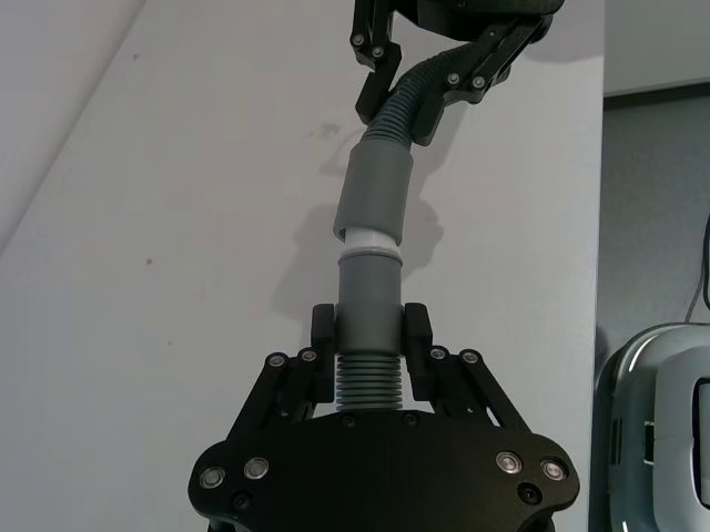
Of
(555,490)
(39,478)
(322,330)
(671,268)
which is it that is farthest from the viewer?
(671,268)

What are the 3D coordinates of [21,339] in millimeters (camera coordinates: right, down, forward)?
(-259, 56, 336)

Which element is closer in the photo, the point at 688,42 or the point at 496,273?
the point at 496,273

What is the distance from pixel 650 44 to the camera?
3.622 feet

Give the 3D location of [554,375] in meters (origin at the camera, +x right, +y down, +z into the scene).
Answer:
(0.122, 0.065, 0.264)

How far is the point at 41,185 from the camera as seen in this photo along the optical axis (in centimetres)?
43.4

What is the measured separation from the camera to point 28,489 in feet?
0.912

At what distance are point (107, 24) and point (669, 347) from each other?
108.6cm

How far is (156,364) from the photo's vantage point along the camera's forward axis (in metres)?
0.307

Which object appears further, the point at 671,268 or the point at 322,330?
the point at 671,268

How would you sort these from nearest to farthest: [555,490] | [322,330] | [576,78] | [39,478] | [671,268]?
[555,490] < [322,330] < [39,478] < [576,78] < [671,268]

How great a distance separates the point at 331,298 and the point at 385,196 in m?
0.146

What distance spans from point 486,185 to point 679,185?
3.712ft

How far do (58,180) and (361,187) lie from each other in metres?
0.387

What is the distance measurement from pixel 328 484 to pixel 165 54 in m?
0.546

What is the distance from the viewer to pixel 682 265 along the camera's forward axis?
1053mm

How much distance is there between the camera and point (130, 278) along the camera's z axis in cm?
34.9

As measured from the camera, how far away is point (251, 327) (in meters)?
0.311

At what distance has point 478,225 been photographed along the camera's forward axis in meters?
0.322

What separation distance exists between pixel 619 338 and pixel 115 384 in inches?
41.32

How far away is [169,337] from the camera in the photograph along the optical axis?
31.7 cm

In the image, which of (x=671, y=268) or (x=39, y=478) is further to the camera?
(x=671, y=268)

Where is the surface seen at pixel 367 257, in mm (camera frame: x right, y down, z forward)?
(5, -4, 175)
